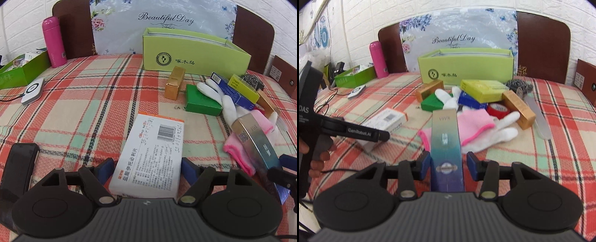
From the lens, the long blue-teal box at x=446, y=141 is about one hundred forty-four millimetres away.
The depth gap between the pink-and-white glove at x=475, y=123 and the farther surface at x=555, y=58 is one hundred twenty-three millimetres.
Checking the surface at x=430, y=197 against the surface at x=455, y=20, the one with less depth is the surface at x=430, y=197.
From the viewpoint of this photo, the surface at x=495, y=52 is four hundred twenty-four millimetres away.
Of the pair the surface at x=509, y=145 and the surface at x=361, y=41, the one farther out is the surface at x=361, y=41.
The estimated depth of the surface at x=509, y=146 from the camera is two hundred millimetres.
